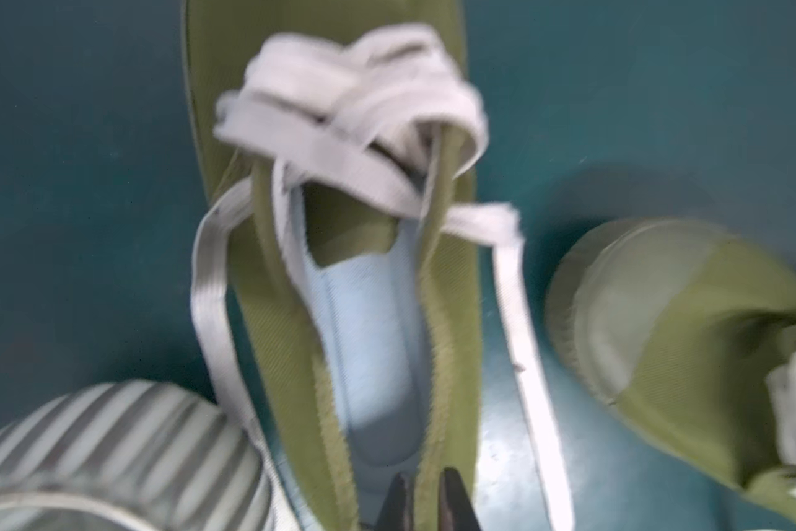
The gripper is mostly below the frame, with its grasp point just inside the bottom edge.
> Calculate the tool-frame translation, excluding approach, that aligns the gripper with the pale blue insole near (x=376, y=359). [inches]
Shift 0.8 in to the left and 1.1 in down.
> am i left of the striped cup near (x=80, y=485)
No
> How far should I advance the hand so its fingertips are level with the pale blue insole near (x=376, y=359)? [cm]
8.4 cm or so.
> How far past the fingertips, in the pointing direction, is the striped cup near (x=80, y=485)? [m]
Looks like 0.008 m.
